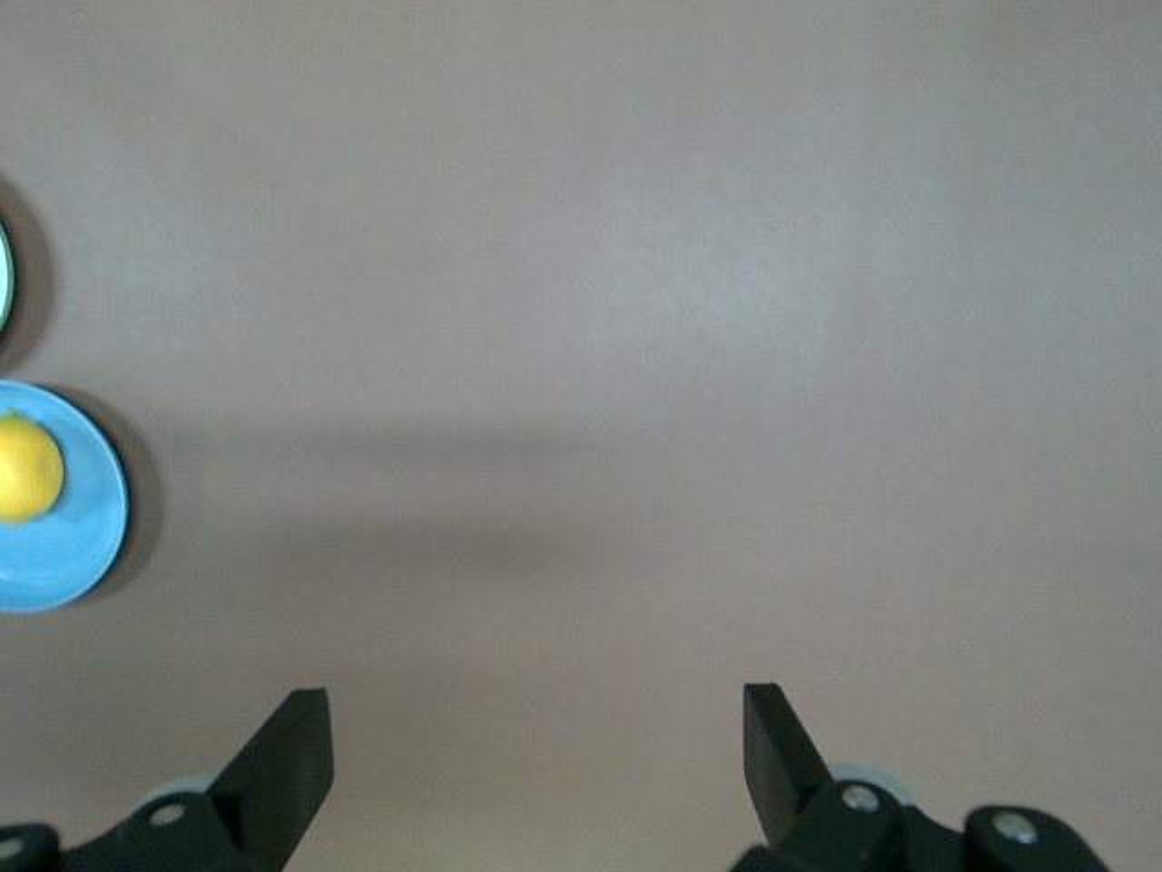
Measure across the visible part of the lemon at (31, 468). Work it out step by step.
Actual size: about 7.8 cm
Opposite edges: (31, 422), (31, 518)
Apparent size = 518 - 422 = 96 px
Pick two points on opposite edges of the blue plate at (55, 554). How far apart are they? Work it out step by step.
Actual size: about 17.4 cm
Opposite edges: (64, 400), (64, 602)
Apparent size = 602 - 400 = 202 px
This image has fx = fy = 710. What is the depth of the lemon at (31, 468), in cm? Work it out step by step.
Distance from the camera = focal length * actual size / apparent size = 710 * 7.8 / 96 = 57.7 cm
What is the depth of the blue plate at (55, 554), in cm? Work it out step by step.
Distance from the camera = focal length * actual size / apparent size = 710 * 17.4 / 202 = 61.2 cm
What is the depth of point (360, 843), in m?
0.65
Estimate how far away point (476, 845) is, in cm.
64.3
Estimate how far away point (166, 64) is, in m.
0.56
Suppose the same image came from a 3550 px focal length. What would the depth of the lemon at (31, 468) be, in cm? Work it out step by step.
Distance from the camera = focal length * actual size / apparent size = 3550 * 7.8 / 96 = 288.4 cm
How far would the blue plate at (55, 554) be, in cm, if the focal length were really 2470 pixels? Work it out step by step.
Distance from the camera = focal length * actual size / apparent size = 2470 * 17.4 / 202 = 212.8 cm
